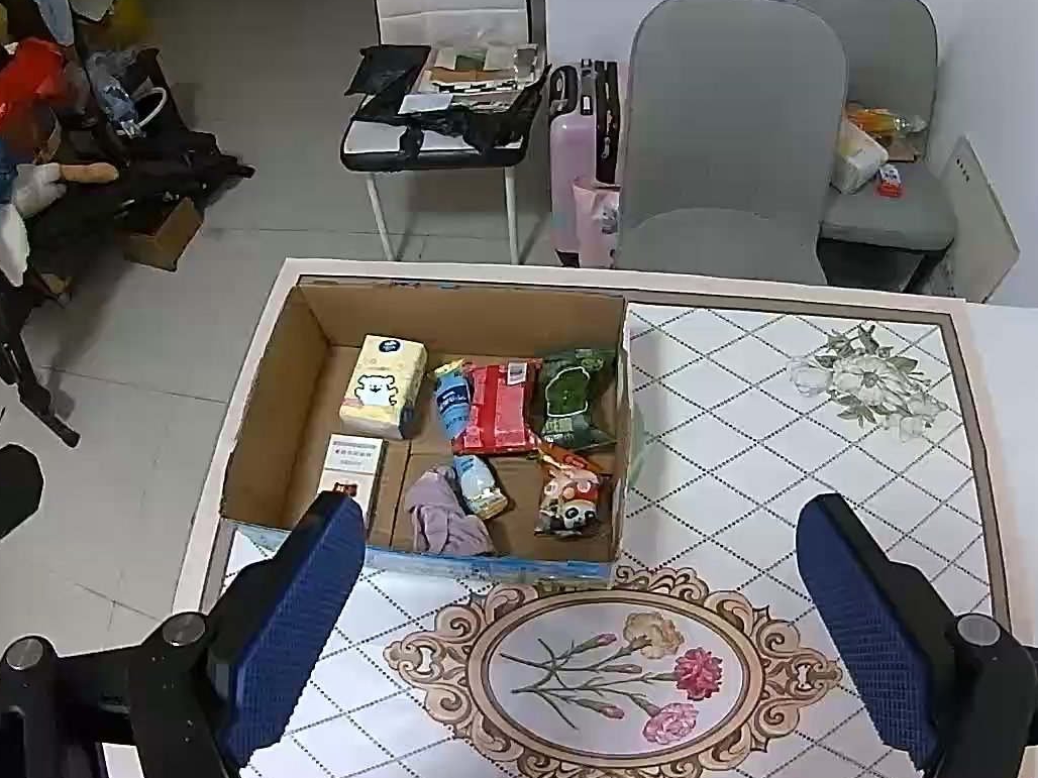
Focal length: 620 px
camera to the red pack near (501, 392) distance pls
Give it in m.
Close to 0.592 m.

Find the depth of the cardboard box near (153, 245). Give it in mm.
It's roughly 1632 mm from the lens.

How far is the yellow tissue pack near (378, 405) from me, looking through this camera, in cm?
About 57.9 cm.

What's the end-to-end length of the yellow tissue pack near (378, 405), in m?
Roughly 0.102 m.

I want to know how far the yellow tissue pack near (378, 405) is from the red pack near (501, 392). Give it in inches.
Around 4.8 in.

